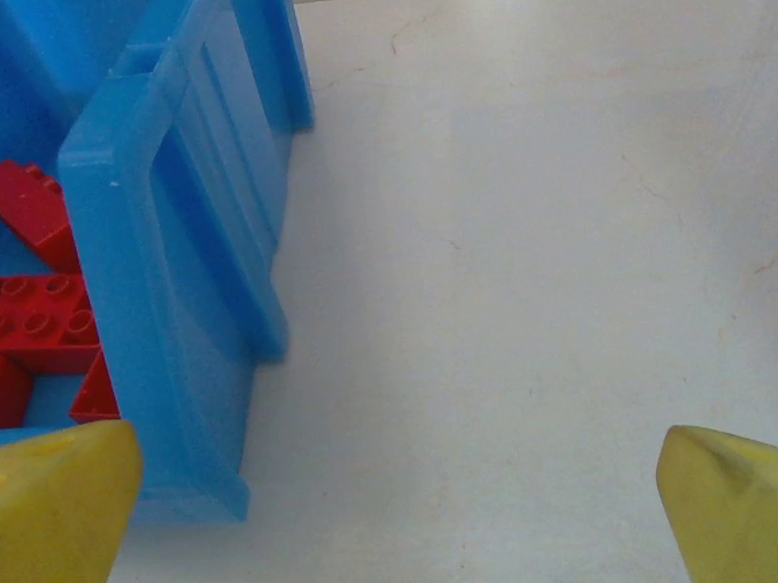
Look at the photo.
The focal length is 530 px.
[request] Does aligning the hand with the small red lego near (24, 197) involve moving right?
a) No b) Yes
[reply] a
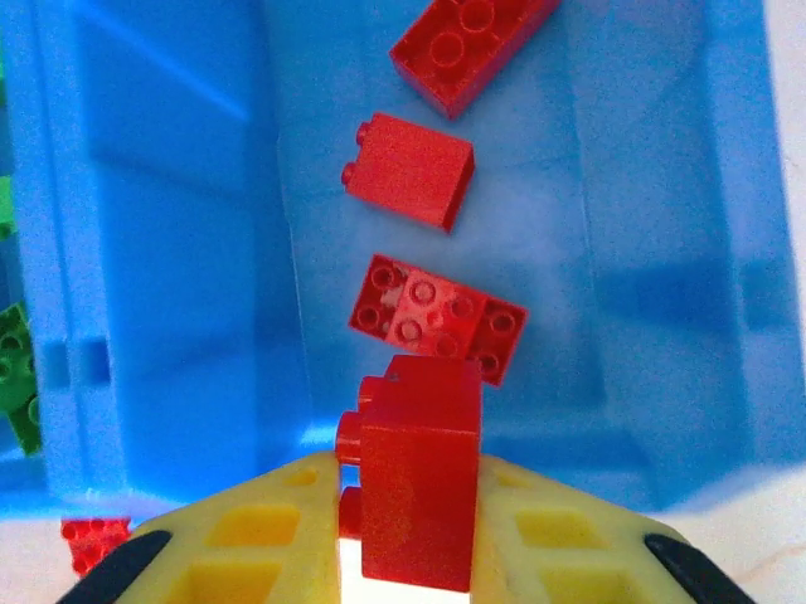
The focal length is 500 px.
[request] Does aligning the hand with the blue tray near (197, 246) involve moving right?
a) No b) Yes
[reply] a
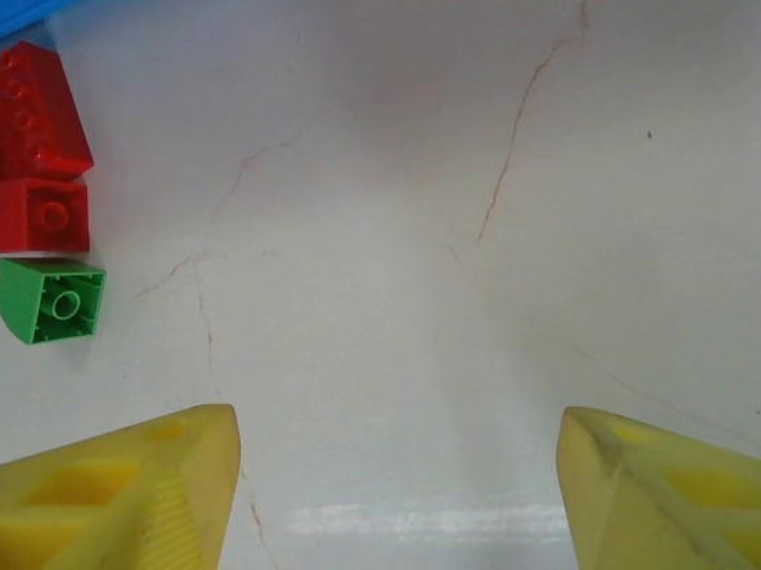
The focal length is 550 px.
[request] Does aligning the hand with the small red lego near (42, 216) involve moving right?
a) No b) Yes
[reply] a
